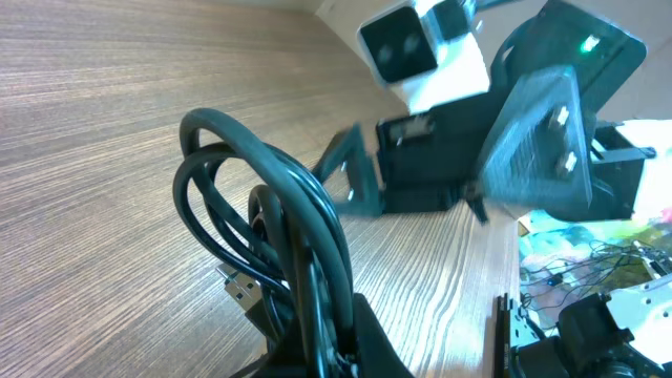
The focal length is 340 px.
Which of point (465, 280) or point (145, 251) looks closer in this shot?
point (145, 251)

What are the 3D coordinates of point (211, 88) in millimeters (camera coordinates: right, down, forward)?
(-168, -136, 456)

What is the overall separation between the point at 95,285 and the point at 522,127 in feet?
0.94

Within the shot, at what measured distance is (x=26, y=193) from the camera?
0.820ft

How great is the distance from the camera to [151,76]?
40.2cm

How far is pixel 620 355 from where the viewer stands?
35.4cm

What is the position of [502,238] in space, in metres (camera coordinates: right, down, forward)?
(0.373, 0.110, 0.764)

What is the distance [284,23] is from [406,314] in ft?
2.12

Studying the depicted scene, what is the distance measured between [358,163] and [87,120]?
0.27 m

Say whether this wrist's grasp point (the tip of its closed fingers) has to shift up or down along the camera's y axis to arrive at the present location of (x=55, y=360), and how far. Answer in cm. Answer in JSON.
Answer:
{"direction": "down", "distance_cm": 7.0}

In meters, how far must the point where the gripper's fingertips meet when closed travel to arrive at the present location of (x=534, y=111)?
0.12

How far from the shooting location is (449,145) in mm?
206

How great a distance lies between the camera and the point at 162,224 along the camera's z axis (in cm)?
30.0

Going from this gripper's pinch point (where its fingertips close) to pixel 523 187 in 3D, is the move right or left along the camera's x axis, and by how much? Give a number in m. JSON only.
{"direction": "right", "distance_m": 0.077}

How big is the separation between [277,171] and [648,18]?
0.91 metres

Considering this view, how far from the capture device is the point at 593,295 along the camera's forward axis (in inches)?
15.69

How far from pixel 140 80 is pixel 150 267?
0.762 feet

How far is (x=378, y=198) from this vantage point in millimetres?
235

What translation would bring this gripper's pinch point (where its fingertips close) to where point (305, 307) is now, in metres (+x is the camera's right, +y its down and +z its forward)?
(-0.006, -0.008, -0.022)

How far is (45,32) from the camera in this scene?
0.35 m

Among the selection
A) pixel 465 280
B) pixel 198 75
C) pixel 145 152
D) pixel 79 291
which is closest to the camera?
pixel 79 291

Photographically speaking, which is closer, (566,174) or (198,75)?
(566,174)

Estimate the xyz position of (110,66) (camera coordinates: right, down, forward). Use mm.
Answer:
(-250, -136, 373)

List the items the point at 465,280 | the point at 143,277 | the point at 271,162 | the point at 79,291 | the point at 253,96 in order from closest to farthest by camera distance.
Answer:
the point at 271,162, the point at 79,291, the point at 143,277, the point at 253,96, the point at 465,280

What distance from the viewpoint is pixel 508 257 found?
71.9cm

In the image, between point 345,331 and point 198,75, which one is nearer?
point 345,331

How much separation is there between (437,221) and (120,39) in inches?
21.60
